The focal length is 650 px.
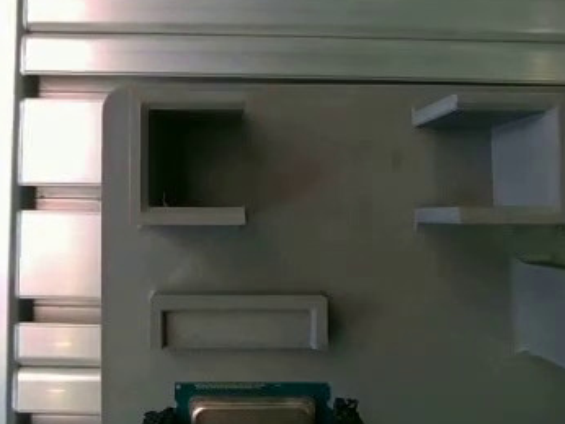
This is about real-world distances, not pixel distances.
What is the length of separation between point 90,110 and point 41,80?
0.87 inches

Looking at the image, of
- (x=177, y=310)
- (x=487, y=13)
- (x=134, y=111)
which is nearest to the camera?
(x=134, y=111)

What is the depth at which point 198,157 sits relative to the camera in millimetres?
221

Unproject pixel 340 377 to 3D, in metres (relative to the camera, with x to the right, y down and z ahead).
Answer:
(0.019, 0.057, 0.227)

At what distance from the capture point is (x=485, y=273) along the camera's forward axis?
0.23 meters

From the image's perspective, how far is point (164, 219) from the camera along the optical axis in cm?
18.2

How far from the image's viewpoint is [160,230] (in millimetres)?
219

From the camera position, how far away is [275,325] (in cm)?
21.5

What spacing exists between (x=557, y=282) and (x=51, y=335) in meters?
0.17

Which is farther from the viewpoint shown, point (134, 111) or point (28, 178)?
point (28, 178)

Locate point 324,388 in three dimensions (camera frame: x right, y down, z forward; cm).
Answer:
(1.0, 4.2, 15.8)

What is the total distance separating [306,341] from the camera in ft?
0.71

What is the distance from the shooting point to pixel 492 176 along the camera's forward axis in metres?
0.23

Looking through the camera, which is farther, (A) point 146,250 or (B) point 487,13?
(B) point 487,13

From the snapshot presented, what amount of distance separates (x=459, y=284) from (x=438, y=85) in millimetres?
71

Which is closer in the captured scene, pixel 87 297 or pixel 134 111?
pixel 134 111

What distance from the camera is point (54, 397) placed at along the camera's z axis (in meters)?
0.22

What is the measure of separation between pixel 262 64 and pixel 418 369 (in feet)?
0.39

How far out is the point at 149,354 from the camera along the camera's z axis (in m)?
0.22

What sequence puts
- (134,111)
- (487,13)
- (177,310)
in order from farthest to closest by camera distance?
(487,13), (177,310), (134,111)

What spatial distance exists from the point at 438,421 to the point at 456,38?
136 millimetres

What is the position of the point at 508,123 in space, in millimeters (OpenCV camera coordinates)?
(74, -29, 218)

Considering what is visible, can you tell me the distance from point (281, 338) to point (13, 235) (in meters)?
0.10
